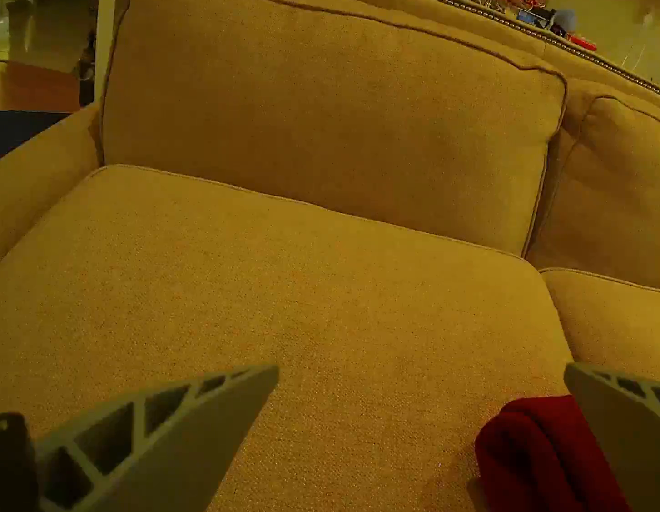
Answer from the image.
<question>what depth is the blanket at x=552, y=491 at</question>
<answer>approx. 23.3 centimeters</answer>
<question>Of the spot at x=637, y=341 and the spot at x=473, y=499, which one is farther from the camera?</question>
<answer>the spot at x=637, y=341</answer>
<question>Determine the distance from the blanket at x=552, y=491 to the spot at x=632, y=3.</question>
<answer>approx. 242.3 centimeters</answer>
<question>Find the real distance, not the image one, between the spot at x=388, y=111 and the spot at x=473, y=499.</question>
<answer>approx. 45.2 centimeters</answer>
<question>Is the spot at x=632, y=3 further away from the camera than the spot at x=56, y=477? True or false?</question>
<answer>true</answer>
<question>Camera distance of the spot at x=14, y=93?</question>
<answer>approx. 169.1 centimeters</answer>
